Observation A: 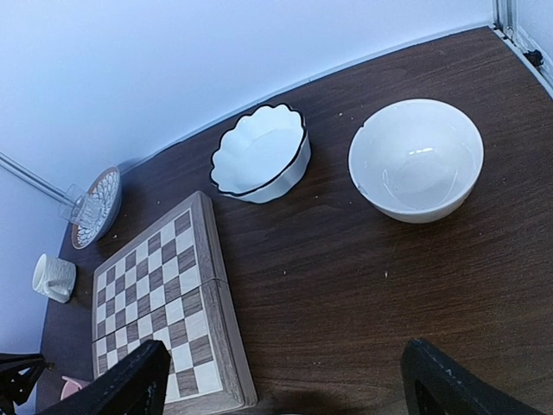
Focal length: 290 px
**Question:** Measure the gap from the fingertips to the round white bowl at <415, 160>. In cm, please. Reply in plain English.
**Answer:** The round white bowl at <415, 160> lies roughly 23.3 centimetres from the fingertips.

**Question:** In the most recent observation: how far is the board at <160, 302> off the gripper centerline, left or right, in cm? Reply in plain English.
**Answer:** Measured sideways from the fingers, the position of the board at <160, 302> is 15.7 centimetres to the left.

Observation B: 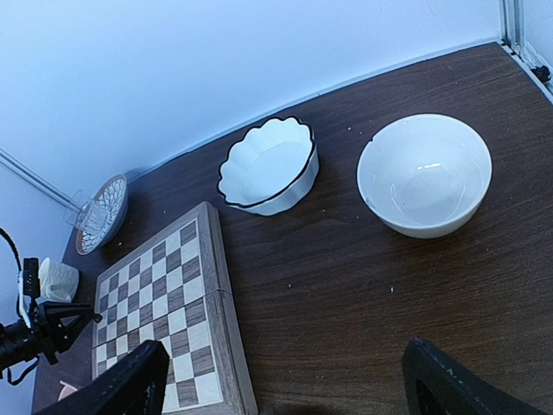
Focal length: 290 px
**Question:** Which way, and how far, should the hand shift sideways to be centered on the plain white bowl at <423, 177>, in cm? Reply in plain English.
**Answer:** Lining my fingers up with the plain white bowl at <423, 177> takes a sideways move of 13.5 centimetres to the right.

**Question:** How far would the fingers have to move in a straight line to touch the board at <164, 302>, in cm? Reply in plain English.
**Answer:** The Euclidean distance from the gripper fingertips to the board at <164, 302> is 30.1 centimetres.

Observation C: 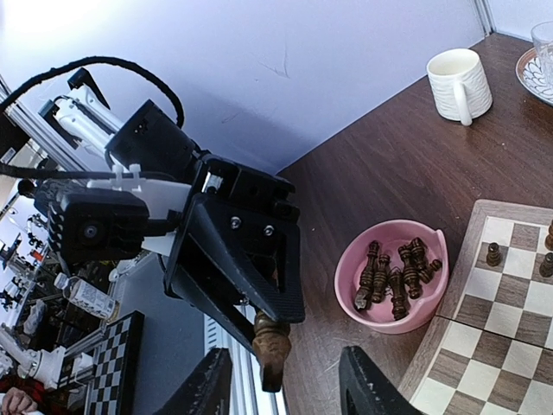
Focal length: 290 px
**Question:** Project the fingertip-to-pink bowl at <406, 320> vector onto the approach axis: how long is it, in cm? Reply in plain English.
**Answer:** The along-axis distance from the fingertips to the pink bowl at <406, 320> works out to 11.5 centimetres.

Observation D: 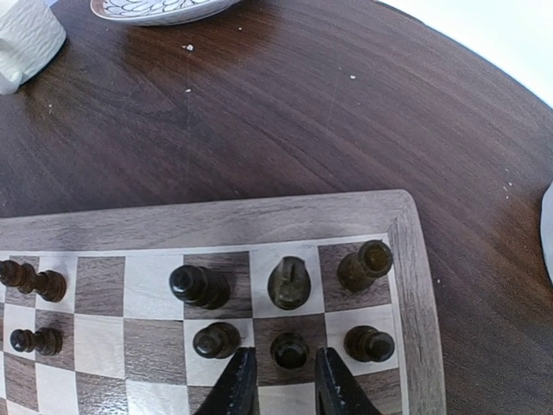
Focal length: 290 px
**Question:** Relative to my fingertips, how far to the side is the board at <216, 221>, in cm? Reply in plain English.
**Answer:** Relative to the jaws, the side-to-side position of the board at <216, 221> is 3.2 centimetres to the left.

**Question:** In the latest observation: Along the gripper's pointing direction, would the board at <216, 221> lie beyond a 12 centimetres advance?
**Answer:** No

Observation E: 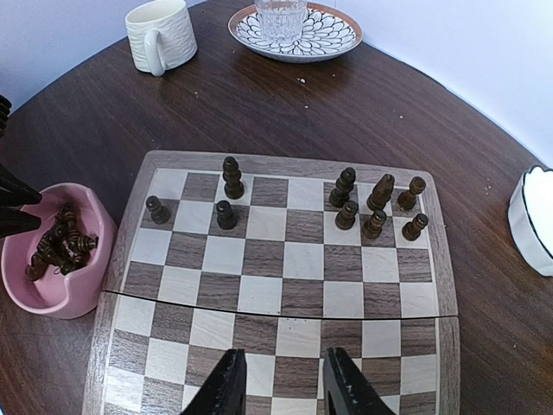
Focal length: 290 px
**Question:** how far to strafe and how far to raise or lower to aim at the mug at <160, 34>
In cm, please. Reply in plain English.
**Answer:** To center the mug at <160, 34> on the tool axis, the gripper moves 16.4 centimetres to the left and 16.6 centimetres up.

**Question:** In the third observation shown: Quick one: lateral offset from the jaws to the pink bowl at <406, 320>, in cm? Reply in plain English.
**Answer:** With respect to the gripper tips, the lateral displacement of the pink bowl at <406, 320> is 11.4 centimetres to the right.

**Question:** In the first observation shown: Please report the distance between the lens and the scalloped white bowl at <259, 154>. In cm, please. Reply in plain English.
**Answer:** Seen from the camera, the scalloped white bowl at <259, 154> lies at a depth of 39.6 centimetres.

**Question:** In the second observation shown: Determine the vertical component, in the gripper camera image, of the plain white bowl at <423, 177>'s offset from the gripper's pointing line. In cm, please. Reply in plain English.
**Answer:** Aligning the fingers with the plain white bowl at <423, 177>, as seen in the wrist camera, takes a vertical move of 0.8 centimetres up.

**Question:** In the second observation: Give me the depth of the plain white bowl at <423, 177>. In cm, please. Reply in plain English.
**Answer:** Seen from the camera, the plain white bowl at <423, 177> lies at a depth of 25.9 centimetres.

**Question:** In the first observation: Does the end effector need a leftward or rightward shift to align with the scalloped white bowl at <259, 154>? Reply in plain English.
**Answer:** Relative to my fingers, the scalloped white bowl at <259, 154> is on my left.

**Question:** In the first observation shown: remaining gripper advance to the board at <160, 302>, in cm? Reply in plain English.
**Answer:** Looking down the gripper's axis, the fingertips are behind the board at <160, 302> by 19.9 centimetres.

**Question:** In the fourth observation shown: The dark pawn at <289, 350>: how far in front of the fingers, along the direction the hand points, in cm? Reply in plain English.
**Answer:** Counting only the direction the gripper points, the dark pawn at <289, 350> is ahead of the jaw tips by 0.6 centimetres.

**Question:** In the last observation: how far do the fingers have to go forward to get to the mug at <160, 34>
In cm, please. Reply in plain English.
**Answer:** The remaining forward travel before the fingers are even with the mug at <160, 34> is 32.6 centimetres.

